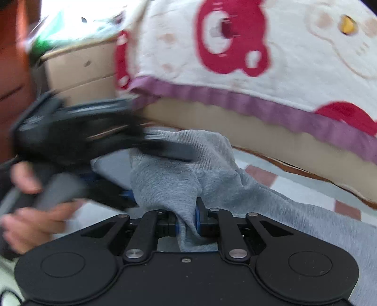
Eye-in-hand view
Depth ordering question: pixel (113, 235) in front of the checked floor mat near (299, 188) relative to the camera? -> Yes
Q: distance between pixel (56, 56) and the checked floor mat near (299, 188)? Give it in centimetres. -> Around 87.8cm
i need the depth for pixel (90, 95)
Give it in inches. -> Around 24.0in
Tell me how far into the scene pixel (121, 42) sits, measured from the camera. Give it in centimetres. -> Around 50.7cm
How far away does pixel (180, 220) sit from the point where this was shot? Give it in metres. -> Around 0.102m
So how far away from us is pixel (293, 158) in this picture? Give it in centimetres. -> Around 32.5cm
